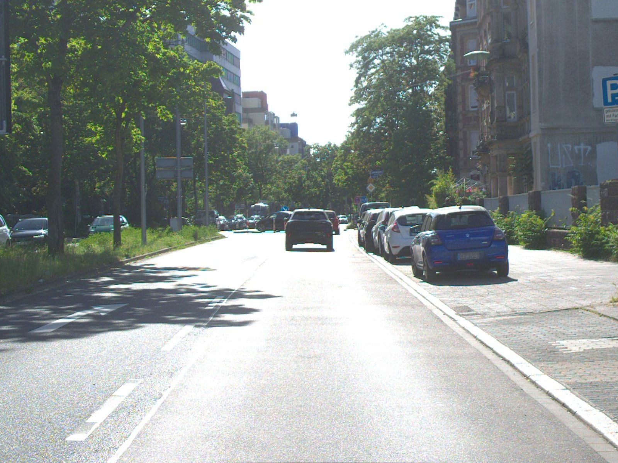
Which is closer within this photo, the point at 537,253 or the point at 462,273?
the point at 462,273

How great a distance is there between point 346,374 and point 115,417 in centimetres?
329

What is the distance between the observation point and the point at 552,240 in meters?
39.4

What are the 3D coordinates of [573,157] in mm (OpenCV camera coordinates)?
(10937, -3057, 54674)

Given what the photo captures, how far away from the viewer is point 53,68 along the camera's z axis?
32.1 meters

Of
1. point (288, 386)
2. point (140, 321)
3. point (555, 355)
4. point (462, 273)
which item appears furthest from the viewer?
point (462, 273)

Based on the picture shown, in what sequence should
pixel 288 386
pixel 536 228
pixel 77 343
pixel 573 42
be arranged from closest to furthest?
pixel 288 386 < pixel 77 343 < pixel 536 228 < pixel 573 42

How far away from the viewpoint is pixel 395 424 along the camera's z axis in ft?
31.0

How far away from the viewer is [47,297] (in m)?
22.4

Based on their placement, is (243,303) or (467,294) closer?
(243,303)

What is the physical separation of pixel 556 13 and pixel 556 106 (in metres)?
3.81

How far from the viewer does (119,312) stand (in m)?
19.1

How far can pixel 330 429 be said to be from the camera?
9.21 meters

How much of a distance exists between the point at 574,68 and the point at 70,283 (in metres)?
33.2

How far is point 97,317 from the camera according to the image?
726 inches

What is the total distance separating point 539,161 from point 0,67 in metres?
36.5

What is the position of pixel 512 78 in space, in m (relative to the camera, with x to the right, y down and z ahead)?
(9.52, -7.11, 61.77)

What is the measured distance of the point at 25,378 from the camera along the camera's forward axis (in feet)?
38.7

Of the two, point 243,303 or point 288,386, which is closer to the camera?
point 288,386

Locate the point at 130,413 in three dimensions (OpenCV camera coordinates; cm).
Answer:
(-131, 133, 976)

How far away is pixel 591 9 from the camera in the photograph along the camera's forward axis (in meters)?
54.5

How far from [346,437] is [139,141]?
3499 centimetres

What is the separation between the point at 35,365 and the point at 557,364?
16.7 feet
